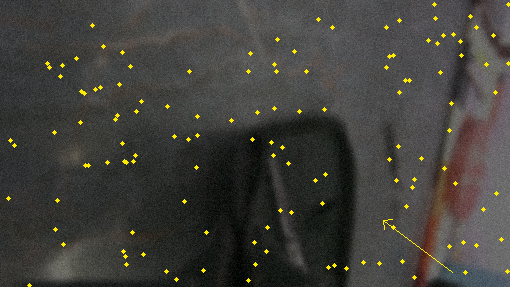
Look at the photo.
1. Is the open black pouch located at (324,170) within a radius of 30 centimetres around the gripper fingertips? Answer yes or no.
yes
